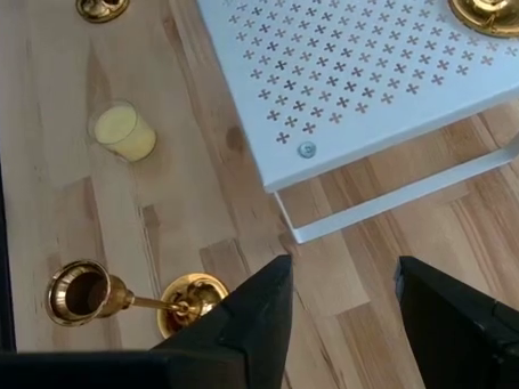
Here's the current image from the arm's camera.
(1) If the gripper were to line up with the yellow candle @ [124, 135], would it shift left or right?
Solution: Measured against the claw, the yellow candle @ [124, 135] lies left.
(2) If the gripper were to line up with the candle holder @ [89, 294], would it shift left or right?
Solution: Measured against the claw, the candle holder @ [89, 294] lies left.
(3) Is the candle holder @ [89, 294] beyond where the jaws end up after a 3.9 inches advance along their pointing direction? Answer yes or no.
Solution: No.
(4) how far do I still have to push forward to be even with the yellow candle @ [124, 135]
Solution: Along the gripper's pointing direction, the yellow candle @ [124, 135] lies ahead of the fingertips by 0.259 meters.
